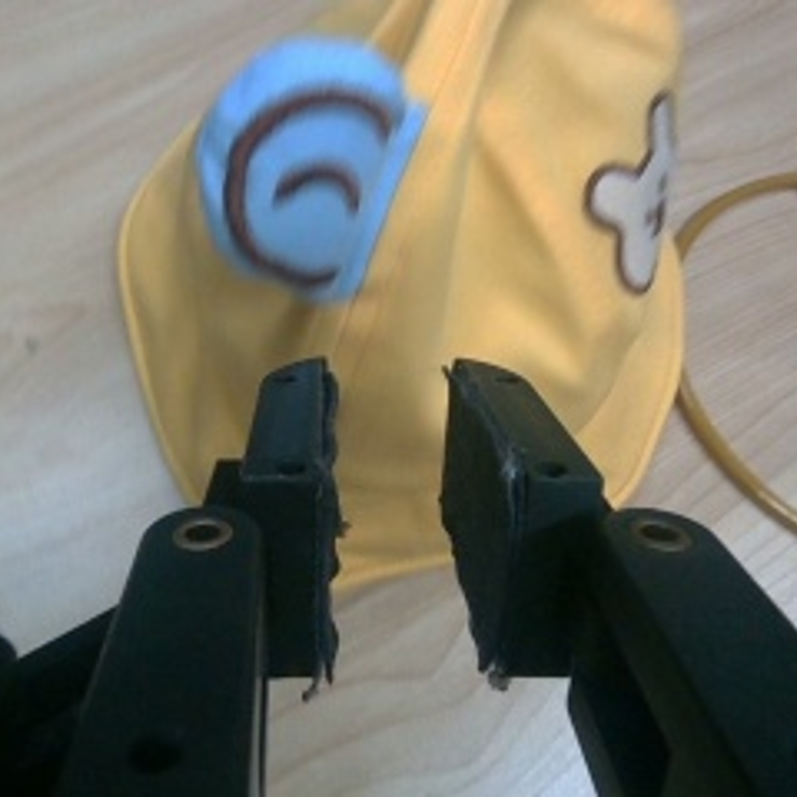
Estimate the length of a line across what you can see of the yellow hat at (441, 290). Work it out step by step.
Real size ≈ 18.8 cm
Endpoints: (124, 295), (679, 287)
Size in the image = √((679 − 124)² + (295 − 287)²) = 555 px
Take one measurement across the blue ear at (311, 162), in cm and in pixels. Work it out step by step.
Real size ≈ 3.6 cm
Endpoints: (207, 123), (394, 194)
Size in the image = √((394 − 207)² + (194 − 123)²) = 200 px
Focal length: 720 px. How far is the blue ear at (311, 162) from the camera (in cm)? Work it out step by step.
Depth = focal length × real size ÷ size in the image = 720 × 3.6 ÷ 200 = 13.0 cm
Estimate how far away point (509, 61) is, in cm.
15.5
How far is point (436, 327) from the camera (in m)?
0.15
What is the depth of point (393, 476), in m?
0.18
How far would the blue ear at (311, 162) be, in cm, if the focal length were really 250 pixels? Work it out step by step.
Depth = focal length × real size ÷ size in the image = 250 × 3.6 ÷ 200 = 4.5 cm
